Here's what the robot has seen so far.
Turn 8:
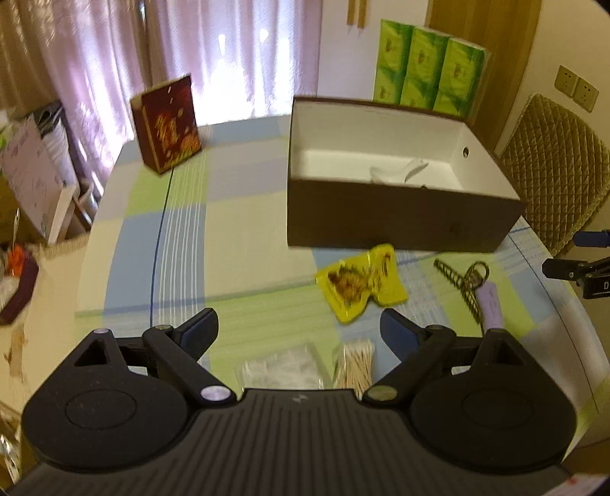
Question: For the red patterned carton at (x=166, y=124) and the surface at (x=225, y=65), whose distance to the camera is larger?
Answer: The surface at (x=225, y=65).

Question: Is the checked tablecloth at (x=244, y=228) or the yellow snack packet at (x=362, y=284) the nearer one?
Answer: The yellow snack packet.

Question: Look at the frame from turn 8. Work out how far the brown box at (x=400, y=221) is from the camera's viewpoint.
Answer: Approximately 34.6 cm.

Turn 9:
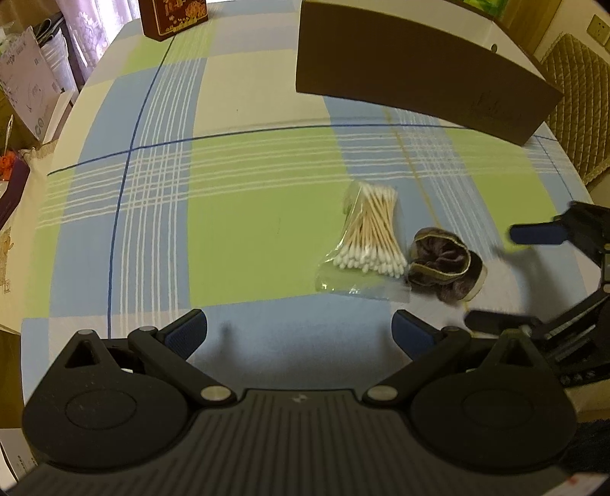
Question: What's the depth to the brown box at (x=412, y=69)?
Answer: Approximately 25.1 cm.

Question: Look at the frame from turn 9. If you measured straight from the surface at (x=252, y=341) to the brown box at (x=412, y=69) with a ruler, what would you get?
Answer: Approximately 30.9 cm.

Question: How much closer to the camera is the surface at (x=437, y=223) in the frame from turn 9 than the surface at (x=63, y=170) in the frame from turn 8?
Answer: 77.6 cm.

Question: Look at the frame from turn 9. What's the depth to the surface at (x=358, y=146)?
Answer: Approximately 27.6 cm.

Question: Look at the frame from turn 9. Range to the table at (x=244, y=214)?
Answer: Approximately 23.4 cm.

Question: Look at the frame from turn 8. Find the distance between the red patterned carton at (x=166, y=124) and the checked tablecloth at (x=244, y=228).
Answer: Approximately 23.6 cm.

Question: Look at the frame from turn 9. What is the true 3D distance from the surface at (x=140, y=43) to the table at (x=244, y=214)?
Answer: Approximately 43.2 cm.

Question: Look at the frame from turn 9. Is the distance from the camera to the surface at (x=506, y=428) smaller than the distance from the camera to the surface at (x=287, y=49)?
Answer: Yes.

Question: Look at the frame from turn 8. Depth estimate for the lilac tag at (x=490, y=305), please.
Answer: Approximately 31.5 cm.

